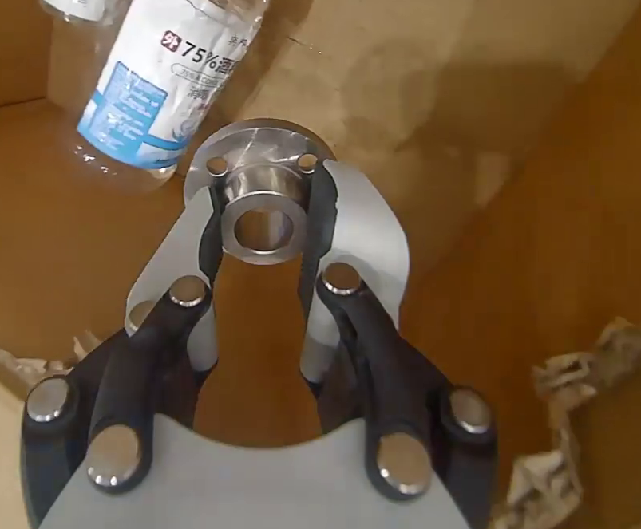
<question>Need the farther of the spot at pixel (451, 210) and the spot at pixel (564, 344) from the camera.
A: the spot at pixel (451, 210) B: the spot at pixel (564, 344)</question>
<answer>A</answer>
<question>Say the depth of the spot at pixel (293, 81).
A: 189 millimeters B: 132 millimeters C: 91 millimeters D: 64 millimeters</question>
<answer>A</answer>
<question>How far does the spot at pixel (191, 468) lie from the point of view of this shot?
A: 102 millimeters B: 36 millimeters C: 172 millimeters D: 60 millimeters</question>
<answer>D</answer>
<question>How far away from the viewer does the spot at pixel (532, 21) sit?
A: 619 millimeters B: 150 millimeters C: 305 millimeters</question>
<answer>B</answer>
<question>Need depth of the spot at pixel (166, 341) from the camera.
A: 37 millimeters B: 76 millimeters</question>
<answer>B</answer>
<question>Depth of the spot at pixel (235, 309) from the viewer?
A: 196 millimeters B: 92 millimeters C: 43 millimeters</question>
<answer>A</answer>
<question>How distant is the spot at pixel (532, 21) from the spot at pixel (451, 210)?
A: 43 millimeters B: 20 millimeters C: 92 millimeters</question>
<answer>C</answer>
